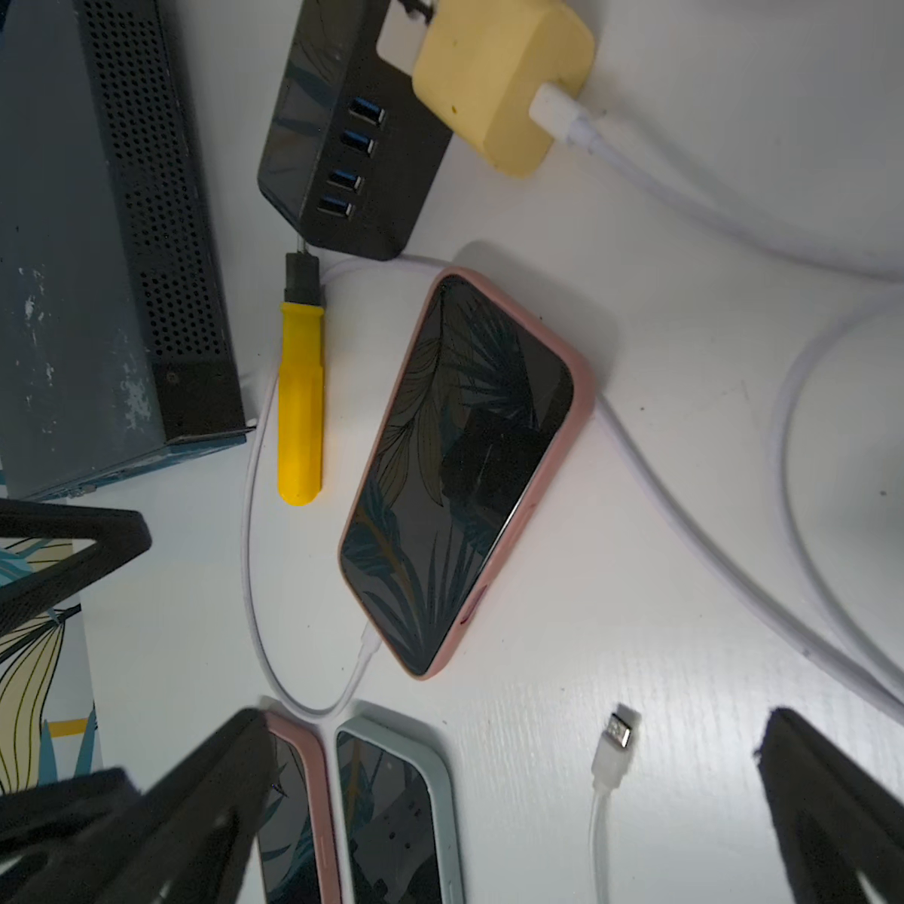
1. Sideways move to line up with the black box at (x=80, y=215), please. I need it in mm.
264 millimetres to the left.
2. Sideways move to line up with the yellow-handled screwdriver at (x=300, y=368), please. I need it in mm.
105 millimetres to the left.
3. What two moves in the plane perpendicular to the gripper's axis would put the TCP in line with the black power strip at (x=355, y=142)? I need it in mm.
56 millimetres to the left, 97 millimetres up.
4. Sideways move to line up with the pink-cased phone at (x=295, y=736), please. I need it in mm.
126 millimetres to the left.
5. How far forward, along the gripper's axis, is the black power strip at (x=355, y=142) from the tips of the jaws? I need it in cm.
About 13.6 centimetres.
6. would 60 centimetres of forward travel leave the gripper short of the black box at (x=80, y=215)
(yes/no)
No.
